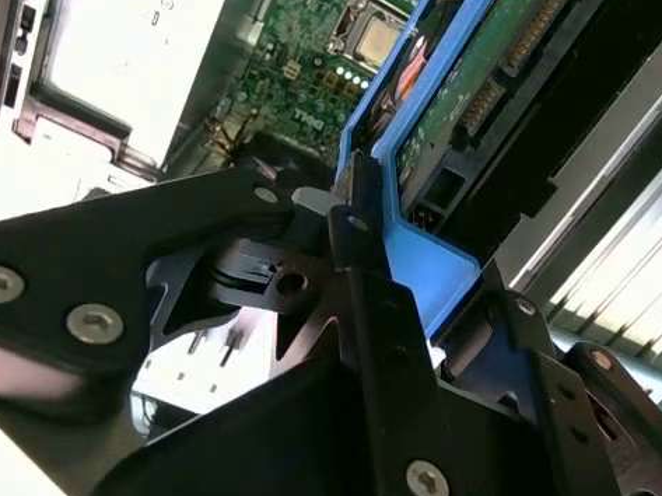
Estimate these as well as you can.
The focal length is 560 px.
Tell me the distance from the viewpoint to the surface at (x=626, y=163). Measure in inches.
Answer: 12 in.
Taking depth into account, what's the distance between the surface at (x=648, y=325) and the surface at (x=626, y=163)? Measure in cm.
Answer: 34 cm.
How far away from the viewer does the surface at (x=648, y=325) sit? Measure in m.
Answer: 0.57 m.
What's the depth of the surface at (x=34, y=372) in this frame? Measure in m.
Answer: 0.06 m.
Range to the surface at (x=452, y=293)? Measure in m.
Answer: 0.13 m.
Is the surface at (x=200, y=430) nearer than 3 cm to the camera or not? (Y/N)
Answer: N.
